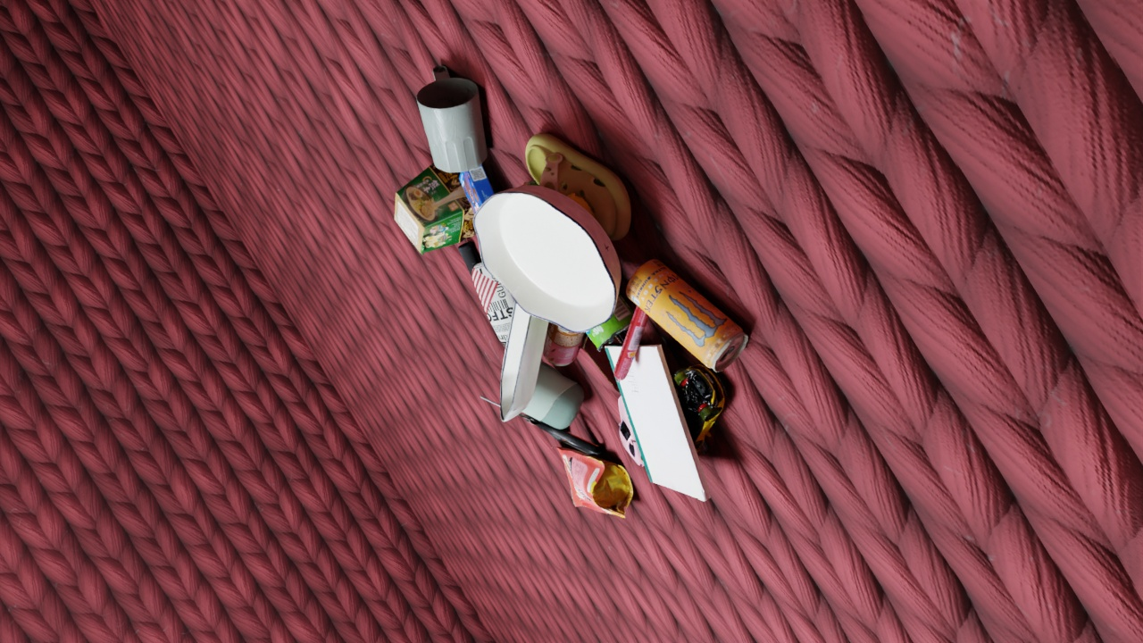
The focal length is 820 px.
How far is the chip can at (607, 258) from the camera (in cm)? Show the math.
Edge pixels: (555, 188), (606, 343)
True size across the line of sight ≈ 21.6 cm
Size in pixels = √((606 - 555)² + (343 - 188)²) = 163 px
Depth = focal length × true size / size in pixels = 820 × 21.6 / 163 = 108.7 cm
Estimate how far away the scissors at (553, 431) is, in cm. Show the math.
Edge pixels: (482, 400), (601, 455)
True size across the line of sight ≈ 22.1 cm
Size in pixels = √((601 - 482)² + (455 - 400)²) = 131 px
Depth = focal length × true size / size in pixels = 820 × 22.1 / 131 = 138.3 cm
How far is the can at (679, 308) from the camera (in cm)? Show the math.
Edge pixels: (634, 271), (737, 358)
True size across the line of sight ≈ 15.4 cm
Size in pixels = √((737 - 634)² + (358 - 271)²) = 135 px
Depth = focal length × true size / size in pixels = 820 × 15.4 / 135 = 93.5 cm
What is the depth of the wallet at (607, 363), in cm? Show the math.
Edge pixels: (627, 327), (618, 390)
True size across the line of sight ≈ 9.2 cm
Size in pixels = √((627 - 618)² + (390 - 327)²) = 64 px
Depth = focal length × true size / size in pixels = 820 × 9.2 / 64 = 117.9 cm
